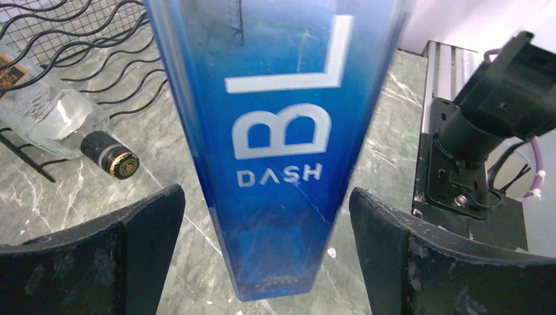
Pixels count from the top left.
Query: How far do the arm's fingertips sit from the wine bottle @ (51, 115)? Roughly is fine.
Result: 26 cm
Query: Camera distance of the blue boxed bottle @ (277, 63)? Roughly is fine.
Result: 7 cm
